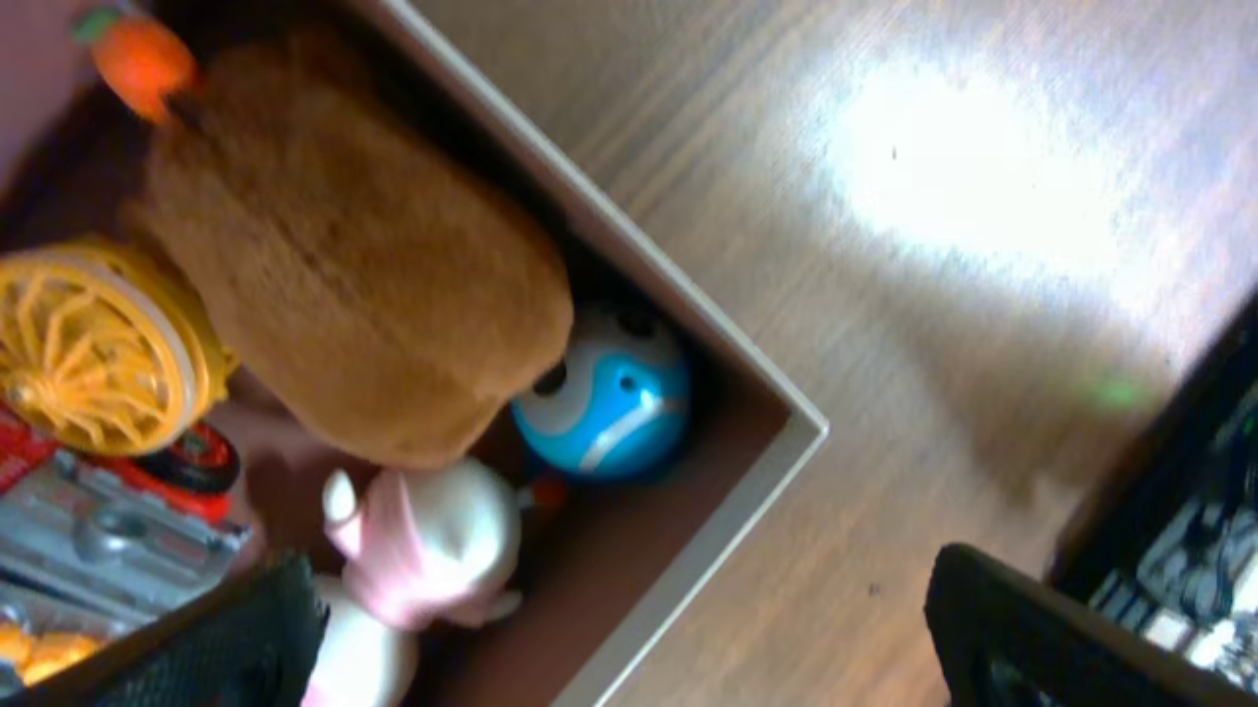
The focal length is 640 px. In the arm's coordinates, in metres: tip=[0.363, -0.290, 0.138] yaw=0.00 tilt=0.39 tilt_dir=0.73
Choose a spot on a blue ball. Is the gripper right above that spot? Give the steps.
Blue ball: pixel (600, 413)
Going straight down, the gripper lands at: (529, 400)
Offset right in the picture ≈ 0.019 m
Offset up in the picture ≈ -0.002 m
Picture right, in the arm's axes = (cos(yaw), sin(yaw)) = (cos(0.00), sin(0.00)) = (1.000, 0.000)
Picture up, in the arm's axes = (-sin(yaw), cos(yaw)) = (0.000, 1.000)
Move = offset right × picture right + offset up × picture up = 0.019 × (1.000, 0.000) + (-0.002) × (0.000, 1.000) = (0.019, -0.002) m
Target = tip + move = (0.363, -0.290) + (0.019, -0.002) = (0.382, -0.292) m
Distance to move = √(0.019² + (-0.002)²) = 0.019 m
Lined up (within 0.02 m)? 0.019 < 0.02, so yes
